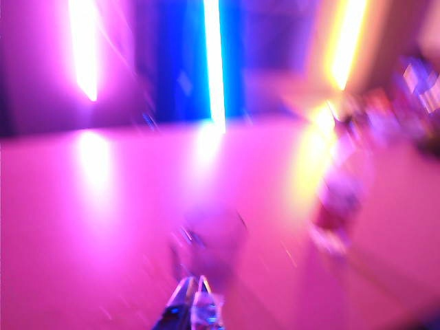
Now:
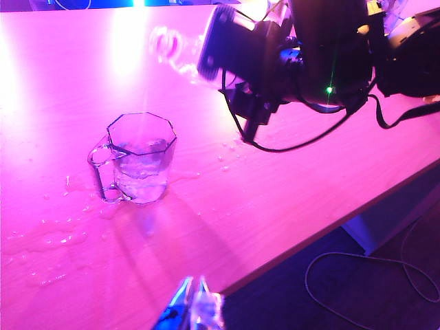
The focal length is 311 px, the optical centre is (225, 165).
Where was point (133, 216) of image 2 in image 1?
hidden
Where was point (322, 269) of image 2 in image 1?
out of view
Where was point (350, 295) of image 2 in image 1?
out of view
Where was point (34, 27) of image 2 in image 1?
[139, 148]
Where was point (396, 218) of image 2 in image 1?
out of view
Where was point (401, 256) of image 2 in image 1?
out of view
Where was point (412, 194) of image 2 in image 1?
out of view
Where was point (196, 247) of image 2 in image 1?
out of view
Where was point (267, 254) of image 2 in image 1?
out of view
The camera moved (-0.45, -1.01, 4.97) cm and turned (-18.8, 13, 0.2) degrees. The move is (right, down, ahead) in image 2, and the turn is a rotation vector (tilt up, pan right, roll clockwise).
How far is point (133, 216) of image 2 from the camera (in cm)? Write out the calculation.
Match in image 1: hidden, so can't triangulate
Estimated depth ≈ 41.6 cm
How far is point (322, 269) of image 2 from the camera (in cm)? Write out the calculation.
Match in image 1: out of view, so can't triangulate
Estimated depth ≈ 142.3 cm
